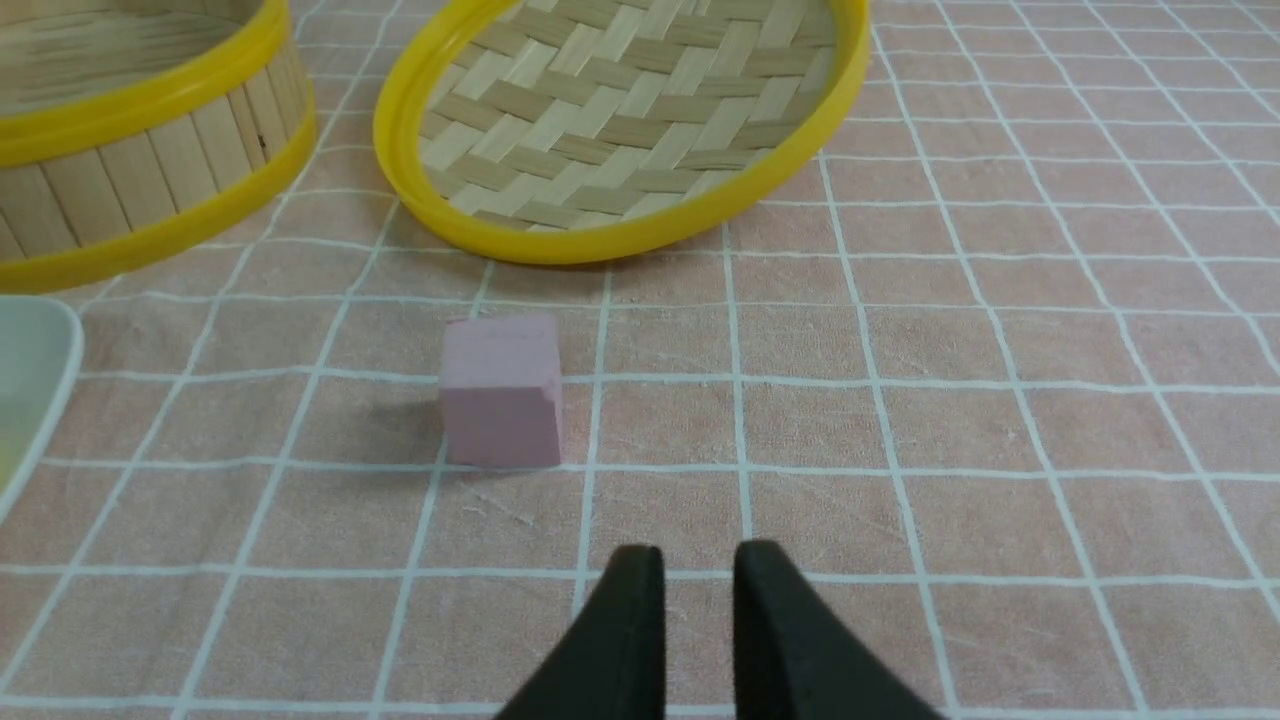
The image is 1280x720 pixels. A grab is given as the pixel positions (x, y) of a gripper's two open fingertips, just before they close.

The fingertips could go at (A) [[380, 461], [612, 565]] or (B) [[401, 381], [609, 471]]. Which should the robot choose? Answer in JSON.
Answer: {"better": "B", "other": "slips"}

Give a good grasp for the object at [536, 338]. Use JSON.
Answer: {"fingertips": [[419, 421], [597, 408]]}

